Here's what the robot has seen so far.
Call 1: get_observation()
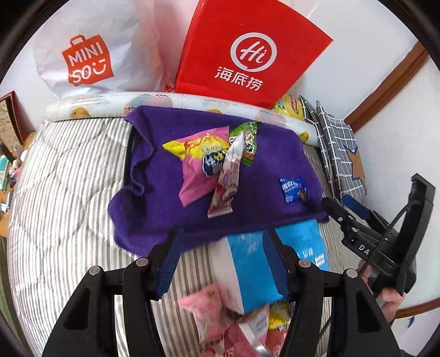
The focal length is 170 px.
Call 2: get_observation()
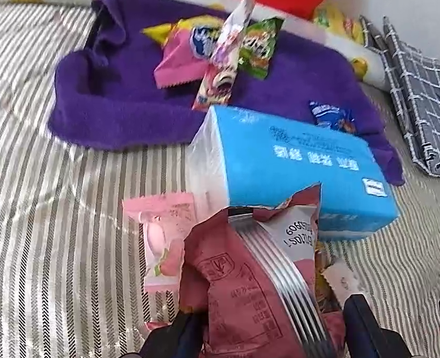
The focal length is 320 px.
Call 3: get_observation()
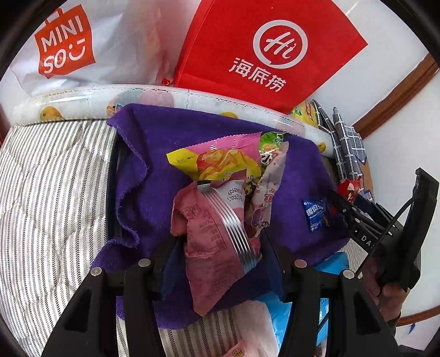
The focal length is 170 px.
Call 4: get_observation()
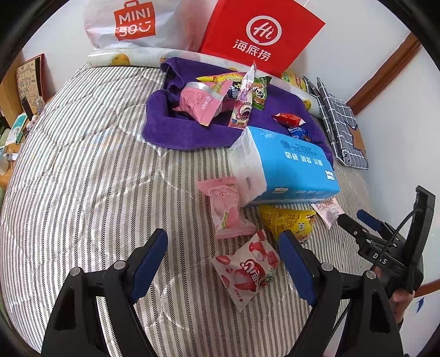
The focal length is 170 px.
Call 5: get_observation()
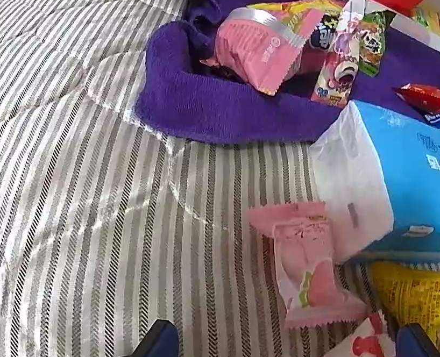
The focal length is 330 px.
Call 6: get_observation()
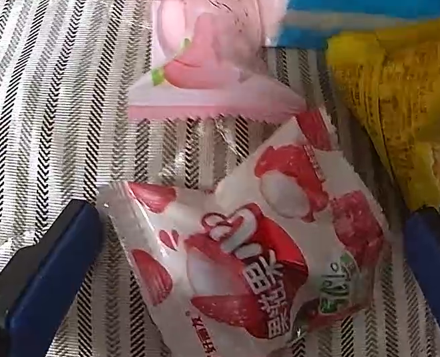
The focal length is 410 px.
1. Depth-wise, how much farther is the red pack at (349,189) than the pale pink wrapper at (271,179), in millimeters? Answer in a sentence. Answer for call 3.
From the camera, the red pack at (349,189) is more distant than the pale pink wrapper at (271,179) by 44 mm.
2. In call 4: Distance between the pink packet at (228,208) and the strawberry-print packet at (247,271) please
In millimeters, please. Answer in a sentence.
The strawberry-print packet at (247,271) lies at a distance from the pink packet at (228,208) of about 65 mm.
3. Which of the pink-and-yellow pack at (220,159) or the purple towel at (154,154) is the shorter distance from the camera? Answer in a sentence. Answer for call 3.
Comparing how far the pink-and-yellow pack at (220,159) and the purple towel at (154,154) are from the camera, the nearer is the pink-and-yellow pack.
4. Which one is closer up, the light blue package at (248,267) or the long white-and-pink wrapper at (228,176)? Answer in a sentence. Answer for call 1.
Of the two, the light blue package at (248,267) and the long white-and-pink wrapper at (228,176), the one nearest the camera is the light blue package.
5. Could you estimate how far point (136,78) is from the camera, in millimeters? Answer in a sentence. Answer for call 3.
The depth of point (136,78) is 175 mm.
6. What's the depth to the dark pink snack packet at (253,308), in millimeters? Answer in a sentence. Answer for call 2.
The dark pink snack packet at (253,308) appears at a camera distance of 85 mm.
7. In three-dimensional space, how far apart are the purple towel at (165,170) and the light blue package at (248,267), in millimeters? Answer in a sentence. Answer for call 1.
The straight-line distance between the purple towel at (165,170) and the light blue package at (248,267) is 166 mm.
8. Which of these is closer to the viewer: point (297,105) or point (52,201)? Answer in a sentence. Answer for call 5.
Checking point (297,105) against point (52,201), the one with less depth is point (52,201).
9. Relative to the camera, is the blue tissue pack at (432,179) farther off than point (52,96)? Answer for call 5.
no
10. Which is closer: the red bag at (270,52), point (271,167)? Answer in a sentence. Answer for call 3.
Measured from the camera, the closer of the red bag at (270,52) and point (271,167) is point (271,167).
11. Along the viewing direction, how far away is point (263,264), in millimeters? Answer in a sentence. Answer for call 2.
Relative to the camera, point (263,264) sits at a depth of 92 mm.
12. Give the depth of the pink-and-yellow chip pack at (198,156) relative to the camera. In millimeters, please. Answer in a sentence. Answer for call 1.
From where the picture was taken, the pink-and-yellow chip pack at (198,156) is about 190 mm away.
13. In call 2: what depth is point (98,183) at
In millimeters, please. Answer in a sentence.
Relative to the camera, point (98,183) sits at a depth of 223 mm.
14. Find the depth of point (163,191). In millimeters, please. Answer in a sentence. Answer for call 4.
As far as I can tell, point (163,191) is 176 mm from the camera.
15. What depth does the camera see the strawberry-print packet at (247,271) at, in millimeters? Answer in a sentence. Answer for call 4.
The strawberry-print packet at (247,271) lies at roughly 143 mm from the camera.
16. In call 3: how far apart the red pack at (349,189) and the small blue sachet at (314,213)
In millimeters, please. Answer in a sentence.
Measured in 3D, the distance from the red pack at (349,189) to the small blue sachet at (314,213) is 73 mm.
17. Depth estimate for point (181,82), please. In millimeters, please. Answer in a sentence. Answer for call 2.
The estimated depth of point (181,82) from the camera is 280 mm.
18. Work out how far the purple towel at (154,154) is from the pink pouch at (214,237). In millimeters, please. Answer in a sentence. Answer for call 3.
Going straight from the purple towel at (154,154) to the pink pouch at (214,237) covers 128 mm.
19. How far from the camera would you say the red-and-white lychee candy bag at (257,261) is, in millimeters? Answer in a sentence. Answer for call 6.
The scene depth at the red-and-white lychee candy bag at (257,261) is 98 mm.
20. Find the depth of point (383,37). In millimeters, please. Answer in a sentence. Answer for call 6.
The estimated depth of point (383,37) from the camera is 113 mm.
